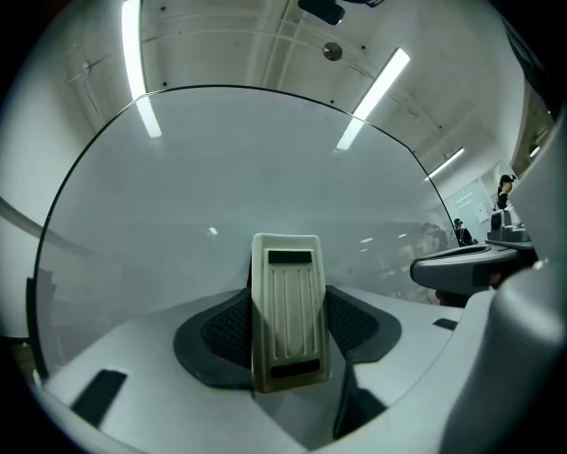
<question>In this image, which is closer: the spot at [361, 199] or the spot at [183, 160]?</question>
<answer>spot at [183, 160]</answer>
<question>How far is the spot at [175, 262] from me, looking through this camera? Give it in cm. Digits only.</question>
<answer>9.5</answer>
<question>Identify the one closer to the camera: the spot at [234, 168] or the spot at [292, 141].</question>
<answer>spot at [234, 168]</answer>
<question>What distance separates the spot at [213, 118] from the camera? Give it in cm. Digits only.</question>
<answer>18.9</answer>
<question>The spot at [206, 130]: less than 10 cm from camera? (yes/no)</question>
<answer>no</answer>
